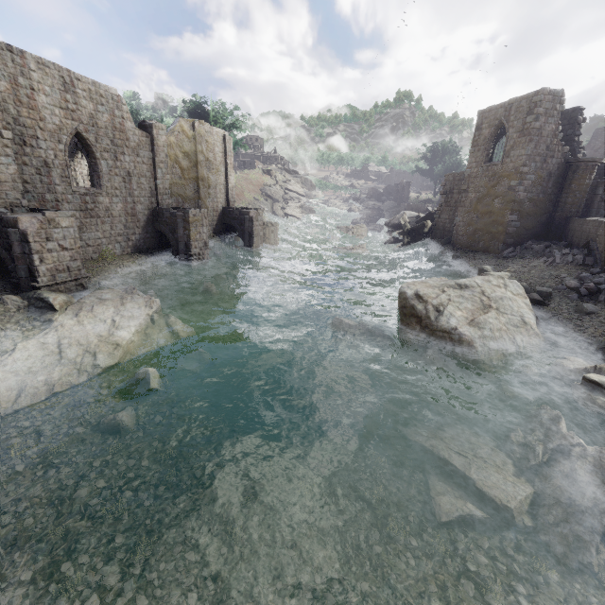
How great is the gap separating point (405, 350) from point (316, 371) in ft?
13.1

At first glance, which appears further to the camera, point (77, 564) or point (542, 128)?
point (542, 128)

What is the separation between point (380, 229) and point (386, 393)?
128ft

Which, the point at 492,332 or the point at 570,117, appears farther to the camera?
the point at 570,117

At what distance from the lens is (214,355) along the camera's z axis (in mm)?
12461

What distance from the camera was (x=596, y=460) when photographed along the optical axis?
716 cm

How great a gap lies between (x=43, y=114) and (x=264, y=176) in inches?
2280

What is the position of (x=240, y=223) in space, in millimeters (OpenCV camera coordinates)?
(-6179, -7877, 30188)

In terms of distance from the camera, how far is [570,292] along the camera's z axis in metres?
15.9

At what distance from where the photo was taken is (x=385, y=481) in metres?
7.95

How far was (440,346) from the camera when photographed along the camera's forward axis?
39.3ft

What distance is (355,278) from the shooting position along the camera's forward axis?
25.0m

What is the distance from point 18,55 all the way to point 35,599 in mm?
20020

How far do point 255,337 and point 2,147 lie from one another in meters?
13.8

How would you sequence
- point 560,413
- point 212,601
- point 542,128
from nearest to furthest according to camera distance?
point 212,601 → point 560,413 → point 542,128

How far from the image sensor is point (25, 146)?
1434 cm

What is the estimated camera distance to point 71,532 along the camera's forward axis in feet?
20.3

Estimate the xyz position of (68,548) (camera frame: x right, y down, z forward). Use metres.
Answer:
(-4.59, 4.83, 5.93)

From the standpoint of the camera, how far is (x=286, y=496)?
24.4ft

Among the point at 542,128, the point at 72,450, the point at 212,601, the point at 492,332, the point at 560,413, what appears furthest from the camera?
the point at 542,128

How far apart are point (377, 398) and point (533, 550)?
214 inches

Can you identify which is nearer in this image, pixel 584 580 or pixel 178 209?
pixel 584 580

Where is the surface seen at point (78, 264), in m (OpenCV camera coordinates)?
(-10.75, -1.84, 14.55)
